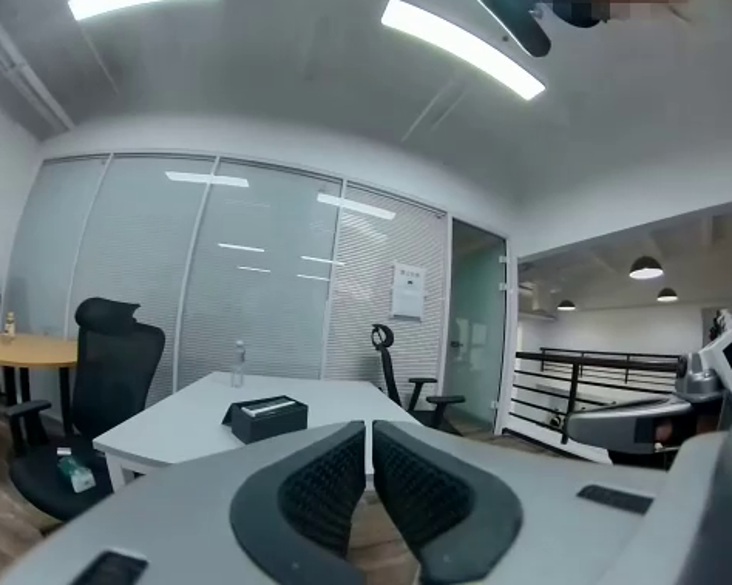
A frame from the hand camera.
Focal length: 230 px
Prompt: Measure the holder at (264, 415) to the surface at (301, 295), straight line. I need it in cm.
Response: 123.2

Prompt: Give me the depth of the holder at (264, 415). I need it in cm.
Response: 55.5

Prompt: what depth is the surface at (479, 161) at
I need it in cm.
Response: 262.5

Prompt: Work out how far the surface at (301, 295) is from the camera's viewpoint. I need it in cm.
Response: 172.8

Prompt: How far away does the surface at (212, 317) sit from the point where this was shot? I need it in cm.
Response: 149.7

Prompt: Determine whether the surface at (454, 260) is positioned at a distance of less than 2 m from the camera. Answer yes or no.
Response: no

